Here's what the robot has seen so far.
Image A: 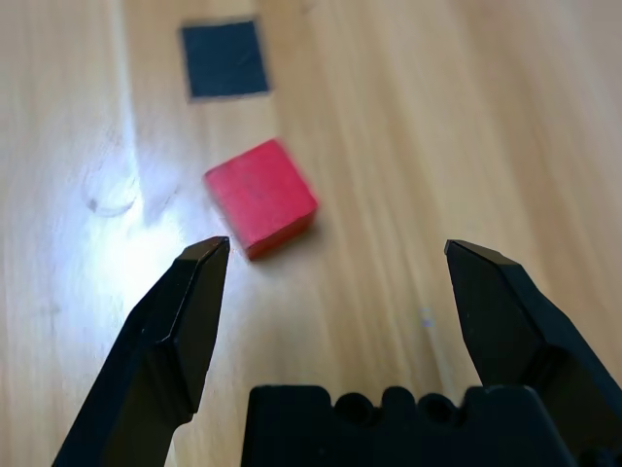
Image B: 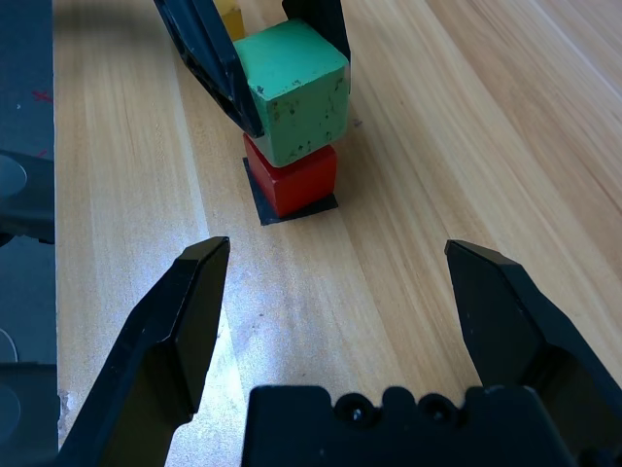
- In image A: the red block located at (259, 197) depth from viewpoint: 0.18 metres
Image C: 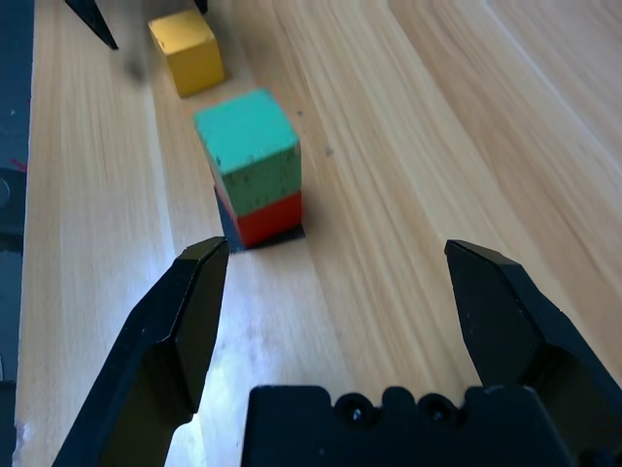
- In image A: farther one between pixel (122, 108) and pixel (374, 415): pixel (122, 108)
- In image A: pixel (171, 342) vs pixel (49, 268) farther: pixel (49, 268)
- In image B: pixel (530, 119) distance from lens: 0.26 metres
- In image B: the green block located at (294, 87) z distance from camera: 0.16 metres
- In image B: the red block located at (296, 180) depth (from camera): 0.21 metres
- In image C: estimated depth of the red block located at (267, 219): 0.22 metres
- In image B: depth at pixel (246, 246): 0.23 metres
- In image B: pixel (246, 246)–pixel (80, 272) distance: 0.10 metres
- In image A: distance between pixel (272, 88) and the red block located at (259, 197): 0.08 metres
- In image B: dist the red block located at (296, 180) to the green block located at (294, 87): 0.06 metres
